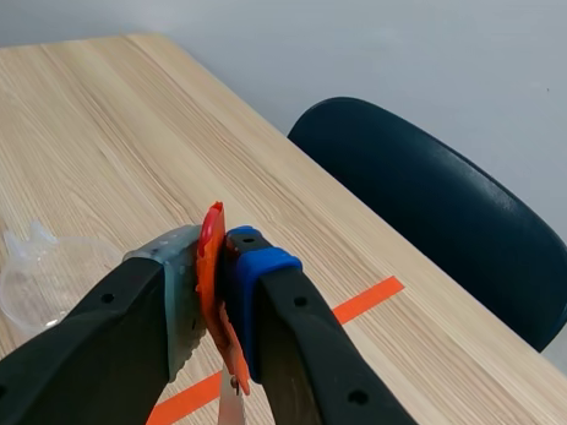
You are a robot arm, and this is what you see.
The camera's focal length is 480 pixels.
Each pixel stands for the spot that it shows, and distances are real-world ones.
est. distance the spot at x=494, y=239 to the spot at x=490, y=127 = 22.3 inches
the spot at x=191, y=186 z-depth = 23.2 inches
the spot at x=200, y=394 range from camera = 15.5 inches
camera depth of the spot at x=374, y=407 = 2.4 inches
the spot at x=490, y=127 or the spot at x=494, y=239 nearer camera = The spot at x=494, y=239
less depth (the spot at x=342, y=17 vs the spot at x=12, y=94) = The spot at x=12, y=94
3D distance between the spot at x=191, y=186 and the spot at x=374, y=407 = 21.5 inches
